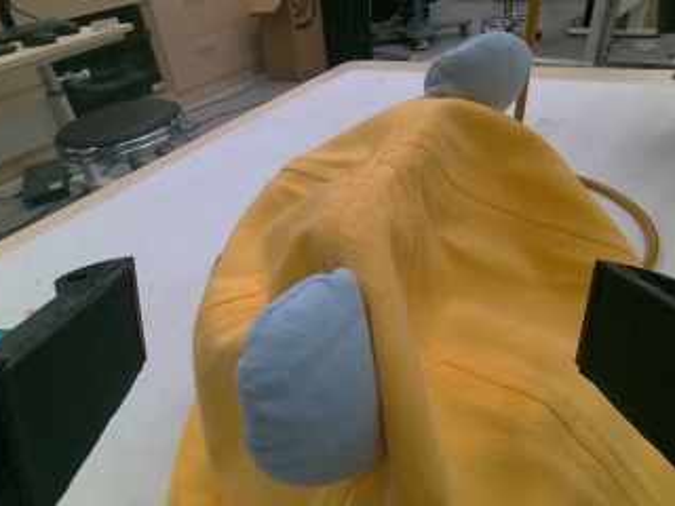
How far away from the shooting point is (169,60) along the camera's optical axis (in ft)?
8.69

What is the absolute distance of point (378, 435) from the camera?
9.4cm

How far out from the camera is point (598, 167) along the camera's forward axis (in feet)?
1.12

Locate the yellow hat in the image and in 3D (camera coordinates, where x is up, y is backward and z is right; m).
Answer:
(437, 306), at (-0.016, -0.135, 0.029)

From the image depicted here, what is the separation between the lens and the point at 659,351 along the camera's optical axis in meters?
0.08

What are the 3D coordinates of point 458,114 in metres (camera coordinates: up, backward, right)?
(0.041, -0.138, 0.036)

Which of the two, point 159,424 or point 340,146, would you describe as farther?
point 159,424

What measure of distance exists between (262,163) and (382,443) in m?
0.35

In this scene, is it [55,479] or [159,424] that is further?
[159,424]

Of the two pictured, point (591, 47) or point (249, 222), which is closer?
point (249, 222)

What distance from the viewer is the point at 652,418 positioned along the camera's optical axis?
0.08 metres

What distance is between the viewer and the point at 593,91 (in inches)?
18.36

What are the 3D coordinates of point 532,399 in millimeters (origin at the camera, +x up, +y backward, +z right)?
(-37, -117, 49)

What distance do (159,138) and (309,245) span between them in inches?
43.39

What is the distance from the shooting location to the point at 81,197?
1.89 metres

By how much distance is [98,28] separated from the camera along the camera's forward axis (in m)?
1.41

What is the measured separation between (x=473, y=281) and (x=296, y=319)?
7.8 cm

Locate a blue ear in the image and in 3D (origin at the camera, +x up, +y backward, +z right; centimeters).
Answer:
(315, 397), at (-2.6, -8.1, -0.4)

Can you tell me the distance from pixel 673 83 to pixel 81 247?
0.56 m
